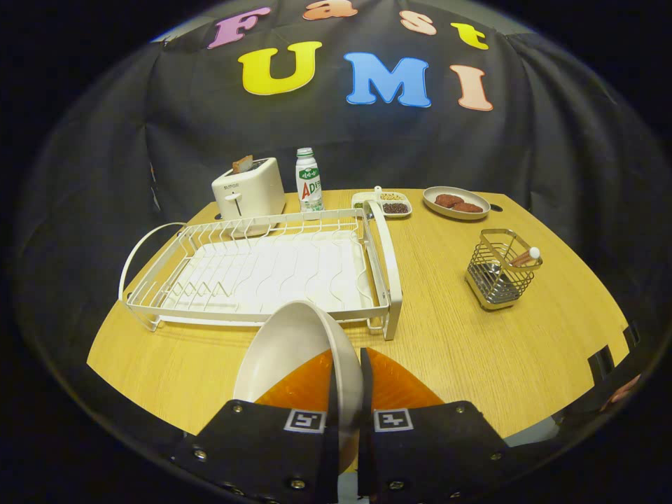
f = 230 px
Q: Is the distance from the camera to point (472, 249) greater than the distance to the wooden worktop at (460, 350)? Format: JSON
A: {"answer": true}
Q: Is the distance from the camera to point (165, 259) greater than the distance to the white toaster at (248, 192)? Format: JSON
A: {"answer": false}
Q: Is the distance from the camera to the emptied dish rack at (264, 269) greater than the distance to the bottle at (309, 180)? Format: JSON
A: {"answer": false}
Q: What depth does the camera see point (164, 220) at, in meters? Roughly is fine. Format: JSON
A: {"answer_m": 0.77}
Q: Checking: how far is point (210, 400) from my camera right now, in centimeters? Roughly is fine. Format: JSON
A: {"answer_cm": 18}
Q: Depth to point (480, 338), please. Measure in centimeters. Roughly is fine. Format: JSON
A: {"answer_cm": 23}
